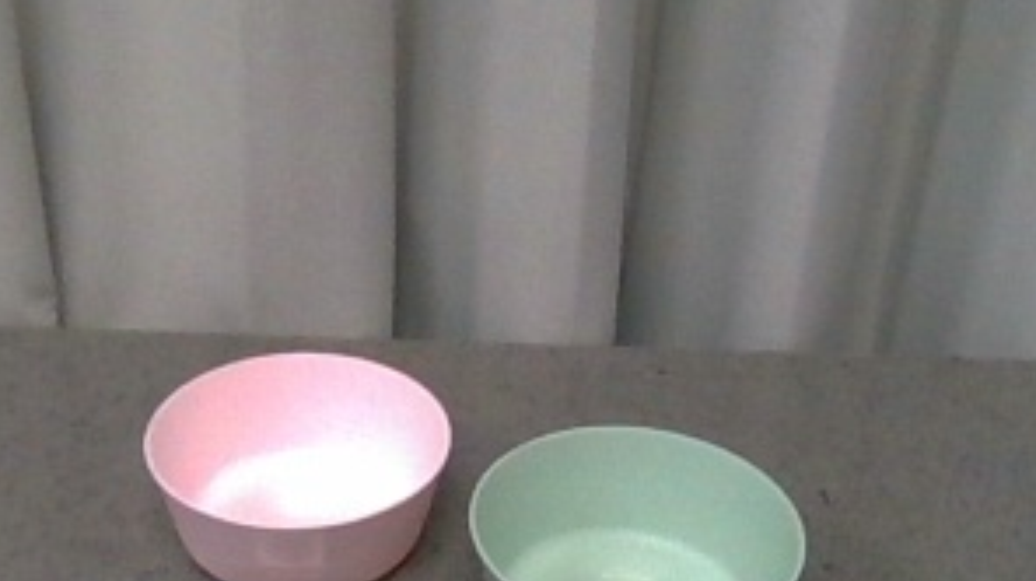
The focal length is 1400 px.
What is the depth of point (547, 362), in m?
0.694
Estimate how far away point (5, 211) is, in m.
0.688
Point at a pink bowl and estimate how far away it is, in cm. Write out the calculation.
Position in the image: (295, 460)
Edge pixels: (155, 476), (435, 476)
Apparent span = 435 - 155 = 280 px
True span ≈ 11.1 cm
Distance from the camera = focal length × true span / apparent span = 1400 × 11.1 / 280 = 55.5 cm
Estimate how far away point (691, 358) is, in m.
0.699
